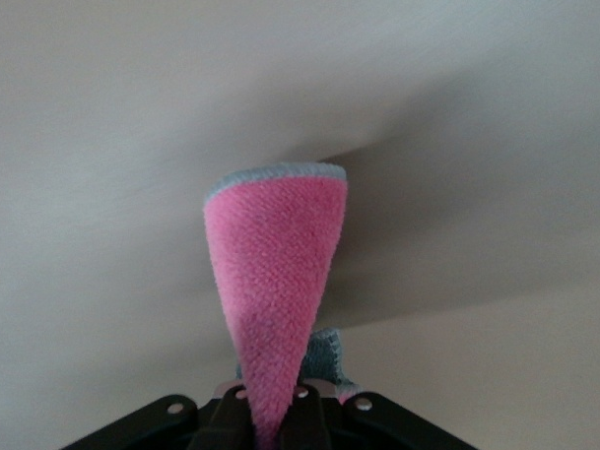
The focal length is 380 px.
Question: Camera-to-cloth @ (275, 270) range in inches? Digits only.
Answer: 5.0

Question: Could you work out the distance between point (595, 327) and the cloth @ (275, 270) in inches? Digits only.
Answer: 8.3

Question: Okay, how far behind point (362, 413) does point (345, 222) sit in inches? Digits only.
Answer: 4.9

